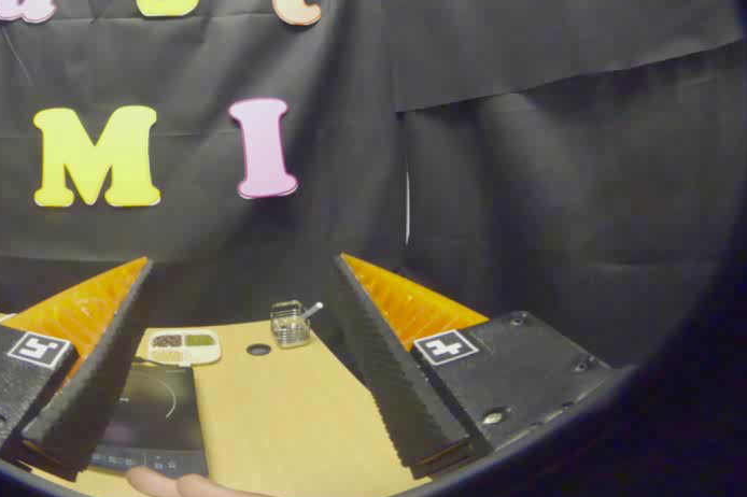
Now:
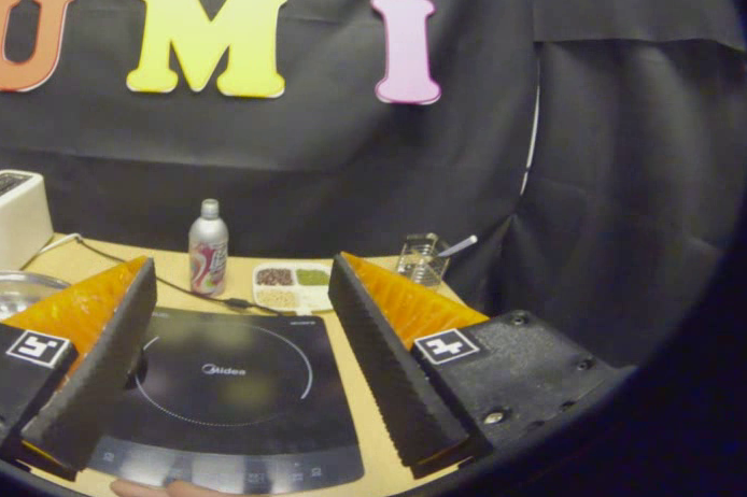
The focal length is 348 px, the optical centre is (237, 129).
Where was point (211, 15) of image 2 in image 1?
[94, 140]
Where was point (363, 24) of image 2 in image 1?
[224, 132]
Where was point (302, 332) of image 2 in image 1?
[178, 378]
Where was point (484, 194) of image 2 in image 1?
[365, 257]
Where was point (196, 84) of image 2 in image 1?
[89, 199]
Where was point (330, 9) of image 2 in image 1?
[195, 122]
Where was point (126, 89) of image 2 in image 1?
[35, 205]
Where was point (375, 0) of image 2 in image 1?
[232, 109]
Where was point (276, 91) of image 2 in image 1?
[153, 200]
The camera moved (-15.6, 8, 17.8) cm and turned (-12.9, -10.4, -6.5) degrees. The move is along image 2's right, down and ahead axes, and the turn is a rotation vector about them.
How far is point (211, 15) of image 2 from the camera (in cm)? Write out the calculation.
In image 1: (94, 140)
Lens distortion: too large to triangulate
Depth ≈ 76.3 cm
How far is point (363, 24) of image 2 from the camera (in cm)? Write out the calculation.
In image 1: (224, 132)
Lens distortion: too large to triangulate
Depth ≈ 75.3 cm
